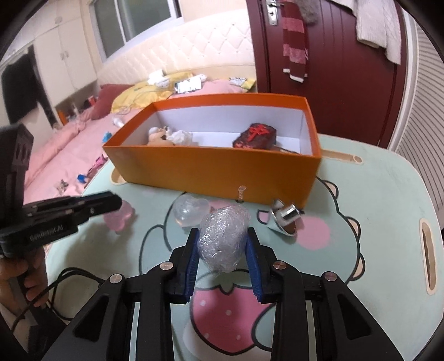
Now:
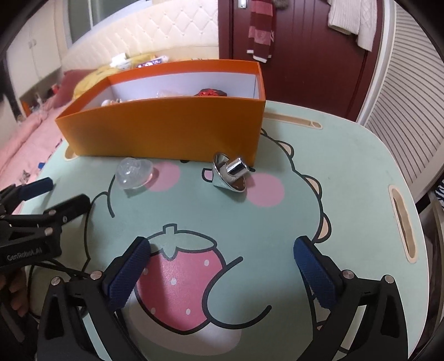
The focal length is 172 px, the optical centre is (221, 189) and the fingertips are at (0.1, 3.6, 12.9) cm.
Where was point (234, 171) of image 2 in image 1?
[287, 217]
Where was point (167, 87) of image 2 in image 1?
[215, 117]
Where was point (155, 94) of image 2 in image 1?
[204, 125]
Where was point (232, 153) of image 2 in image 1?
[285, 198]
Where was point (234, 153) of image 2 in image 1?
[287, 198]
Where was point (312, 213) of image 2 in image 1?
[350, 254]
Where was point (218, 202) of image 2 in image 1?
[272, 243]
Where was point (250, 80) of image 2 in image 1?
[297, 115]
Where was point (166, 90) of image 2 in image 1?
[214, 121]
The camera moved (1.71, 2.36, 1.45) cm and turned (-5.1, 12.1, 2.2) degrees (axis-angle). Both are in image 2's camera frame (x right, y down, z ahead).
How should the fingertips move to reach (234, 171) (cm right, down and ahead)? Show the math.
Same point in image 1: (287, 217)
Lens distortion: small
Corrected for the turn = (287, 217) rotated by (5.1, -12.1, -2.2) degrees = (248, 199)
Shift in y = 199 - 171 = 28 px
Pixels from centre = 199 - 189 = 10 px
Depth = (focal length * move down - pixels from centre * move ahead) / shift = (172 * 2.36 - 10 * 1.45) / 28 = (405.92 - 14.5) / 28 = 391.42 / 28 = 14.0 cm
Right of the camera = (x - centre x) * depth / focal length = (234 - 221) * 14.0 / 172 = 1.1 cm
Down from the camera = (y - centre y) * depth / focal length = (171 - 189) * 14.0 / 172 = -1.5 cm
Offset = (right, down, depth) - fingertips = (1.1, -1.5, 14.0) - (0.1, 3.6, 12.9) = (1.0, -5.1, 1.1) cm
Is that point where the fingertips would close? no
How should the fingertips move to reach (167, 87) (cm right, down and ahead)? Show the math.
Same point in image 1: (215, 117)
Lens distortion: too large to triangulate
Depth by eye ~ 20.7 cm
Right of the camera ~ -7.9 cm
Down from the camera ~ -14.7 cm
Offset = (right, down, depth) - fingertips = (-7.9, -14.7, 20.7) - (0.1, 3.6, 12.9) = (-8.0, -18.3, 7.8) cm
Is that point where the fingertips would close? no
